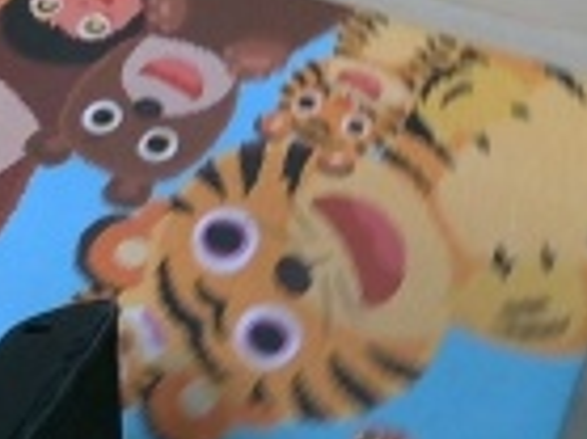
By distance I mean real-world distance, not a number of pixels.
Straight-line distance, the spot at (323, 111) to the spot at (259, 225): 2.1 centimetres.
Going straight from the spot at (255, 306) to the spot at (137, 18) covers 5.4 centimetres.
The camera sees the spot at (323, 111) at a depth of 13.2 centimetres.
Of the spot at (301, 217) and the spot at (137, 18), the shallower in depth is the spot at (301, 217).
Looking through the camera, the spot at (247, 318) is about 11.5 centimetres away.
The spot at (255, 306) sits 11.5 centimetres from the camera.
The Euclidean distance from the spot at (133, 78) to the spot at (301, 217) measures 3.5 centimetres.
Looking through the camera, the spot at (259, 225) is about 12.2 centimetres away.
